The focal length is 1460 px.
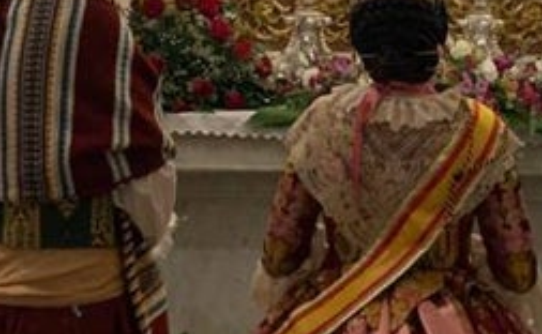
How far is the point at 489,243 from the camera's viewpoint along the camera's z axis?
312 centimetres

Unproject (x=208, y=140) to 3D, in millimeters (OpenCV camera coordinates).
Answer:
(-222, -96, 5236)

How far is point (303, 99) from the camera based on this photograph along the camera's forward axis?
208 inches

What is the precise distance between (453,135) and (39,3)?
89 centimetres

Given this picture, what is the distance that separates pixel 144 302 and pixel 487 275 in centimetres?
74

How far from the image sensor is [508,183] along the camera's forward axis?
307 cm

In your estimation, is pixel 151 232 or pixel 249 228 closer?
pixel 151 232

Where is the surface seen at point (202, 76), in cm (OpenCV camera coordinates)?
(-25, -34, 538)

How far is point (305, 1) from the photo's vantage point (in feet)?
18.6

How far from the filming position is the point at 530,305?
10.5 ft

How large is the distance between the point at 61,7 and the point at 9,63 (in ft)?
0.50

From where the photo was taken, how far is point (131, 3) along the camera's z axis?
5.70m

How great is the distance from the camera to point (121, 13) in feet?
9.83

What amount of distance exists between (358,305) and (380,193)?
0.77 ft

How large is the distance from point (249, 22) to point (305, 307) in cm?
376

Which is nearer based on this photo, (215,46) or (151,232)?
(151,232)

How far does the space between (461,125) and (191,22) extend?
8.39 feet

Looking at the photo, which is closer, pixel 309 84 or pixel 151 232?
pixel 151 232

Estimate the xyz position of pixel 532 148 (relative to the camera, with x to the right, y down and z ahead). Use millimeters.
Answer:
(953, -67, 5323)

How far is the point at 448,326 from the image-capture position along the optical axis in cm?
302

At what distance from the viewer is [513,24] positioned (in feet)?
22.3
